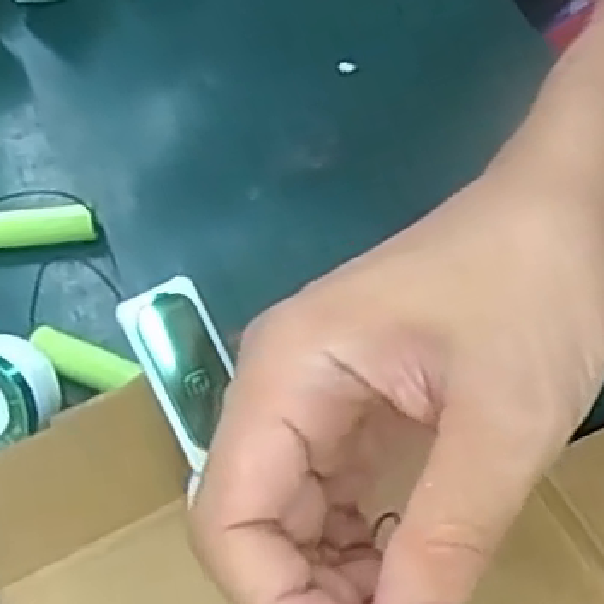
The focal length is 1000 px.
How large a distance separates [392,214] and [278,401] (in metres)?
0.187

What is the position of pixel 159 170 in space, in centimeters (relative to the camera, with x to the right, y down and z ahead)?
(-5.7, -5.4, 41.3)

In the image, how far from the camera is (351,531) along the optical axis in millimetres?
282

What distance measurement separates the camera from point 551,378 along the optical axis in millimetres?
216

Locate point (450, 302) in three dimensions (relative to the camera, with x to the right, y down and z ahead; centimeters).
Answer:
(3.3, 0.0, 22.0)

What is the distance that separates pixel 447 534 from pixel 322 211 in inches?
8.00

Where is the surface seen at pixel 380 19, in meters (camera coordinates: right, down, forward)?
(0.036, -0.129, 0.449)

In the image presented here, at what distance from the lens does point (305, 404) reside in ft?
0.722

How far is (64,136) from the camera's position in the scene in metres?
0.423

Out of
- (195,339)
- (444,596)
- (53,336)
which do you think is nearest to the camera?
(444,596)

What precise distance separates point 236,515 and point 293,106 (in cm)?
24.2

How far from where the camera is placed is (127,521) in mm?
334

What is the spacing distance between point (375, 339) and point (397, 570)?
0.164 feet

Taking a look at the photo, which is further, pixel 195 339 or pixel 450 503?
pixel 195 339

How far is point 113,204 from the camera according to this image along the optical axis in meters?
0.409

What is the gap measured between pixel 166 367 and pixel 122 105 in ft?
0.552

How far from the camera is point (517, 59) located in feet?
1.365

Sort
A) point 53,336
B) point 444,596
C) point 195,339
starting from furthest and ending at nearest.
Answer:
point 53,336
point 195,339
point 444,596

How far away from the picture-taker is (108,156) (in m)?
0.416

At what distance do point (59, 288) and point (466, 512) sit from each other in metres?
0.228

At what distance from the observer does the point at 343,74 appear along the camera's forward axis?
43.0cm

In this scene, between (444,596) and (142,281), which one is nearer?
(444,596)

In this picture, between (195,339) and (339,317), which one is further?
(195,339)
